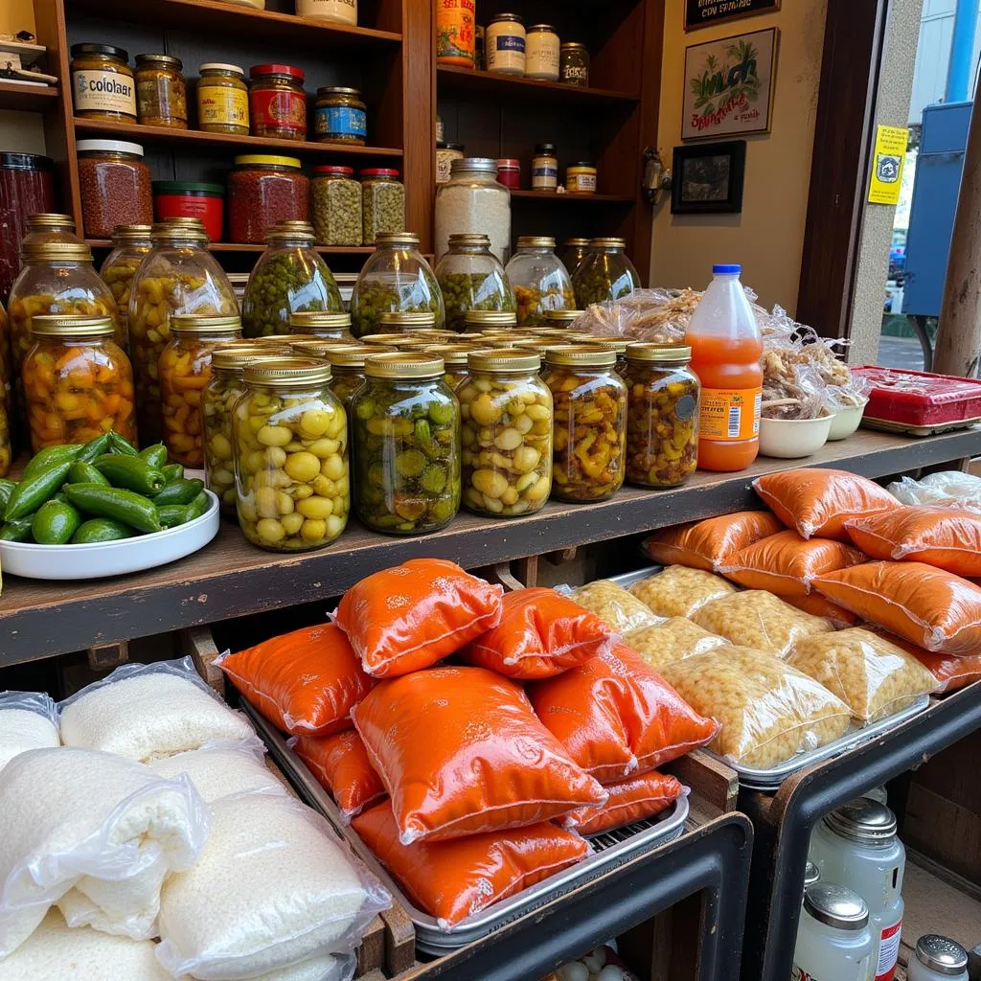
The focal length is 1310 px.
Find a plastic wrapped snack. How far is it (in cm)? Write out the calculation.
Position in the image: (759, 704)
Edge pixels: (664, 667), (841, 736)
Span in pixels = sqrt((841 - 664)^2 + (736 - 667)^2) = 190 px
Actual span: about 17.3 cm
Depth = focal length * actual span / span in pixels = 1310 * 17.3 / 190 = 119.3 cm
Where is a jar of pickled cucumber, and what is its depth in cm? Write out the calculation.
Position in the image: (167, 296)
Edge pixels: (144, 442), (193, 221)
Span in pixels = sqrt((193 - 144)^2 + (442 - 221)^2) = 226 px
Actual span: about 24.9 cm
Depth = focal length * actual span / span in pixels = 1310 * 24.9 / 226 = 144.3 cm
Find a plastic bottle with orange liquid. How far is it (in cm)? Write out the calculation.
Position in the image: (726, 372)
Edge pixels: (724, 266), (730, 470)
Span in pixels = sqrt((730 - 724)^2 + (470 - 266)^2) = 204 px
Actual span: about 24.0 cm
Depth = focal length * actual span / span in pixels = 1310 * 24.0 / 204 = 154.1 cm
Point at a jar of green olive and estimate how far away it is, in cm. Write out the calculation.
Position in the image: (291, 455)
Edge pixels: (285, 357), (295, 549)
Span in pixels = sqrt((295 - 285)^2 + (549 - 357)^2) = 192 px
Actual span: about 17.7 cm
Depth = focal length * actual span / span in pixels = 1310 * 17.7 / 192 = 120.8 cm
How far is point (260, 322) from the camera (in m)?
1.564
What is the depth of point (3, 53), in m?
2.060
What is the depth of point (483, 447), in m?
1.325
